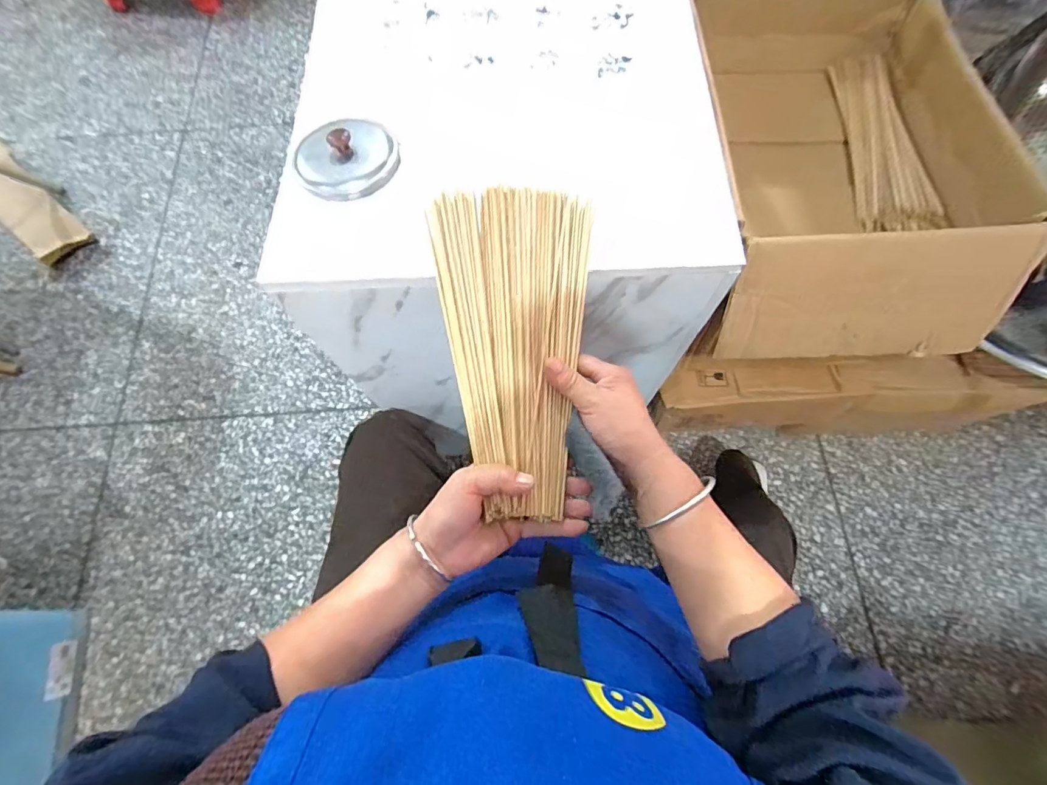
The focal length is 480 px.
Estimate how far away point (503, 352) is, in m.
0.402
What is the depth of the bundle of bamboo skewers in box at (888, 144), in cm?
63.7
